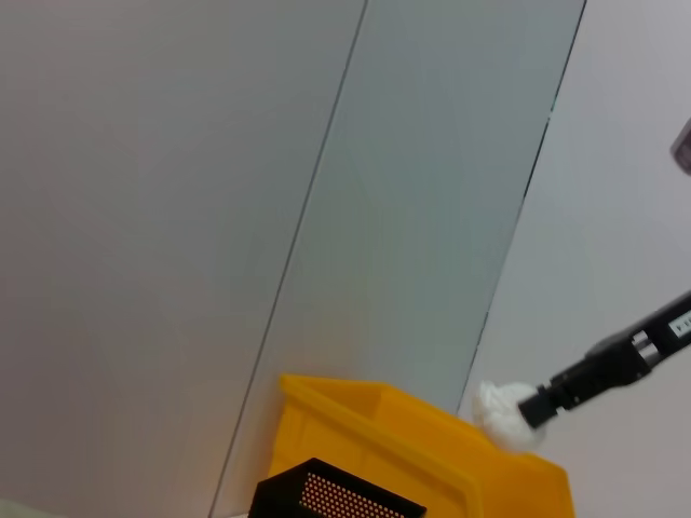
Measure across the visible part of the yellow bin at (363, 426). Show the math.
Actual span ≈ 22.6 cm
Edges: (281, 416), (569, 495)
Span in the image = √((569 − 281)² + (495 − 416)²) = 299 px
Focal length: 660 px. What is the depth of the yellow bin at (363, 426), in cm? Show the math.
Depth = focal length × actual span / span in the image = 660 × 22.6 / 299 = 49.9 cm
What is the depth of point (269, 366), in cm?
52.4
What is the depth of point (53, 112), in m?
0.336
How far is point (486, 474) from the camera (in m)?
0.537
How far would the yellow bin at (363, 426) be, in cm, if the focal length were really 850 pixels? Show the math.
Depth = focal length × actual span / span in the image = 850 × 22.6 / 299 = 64.2 cm
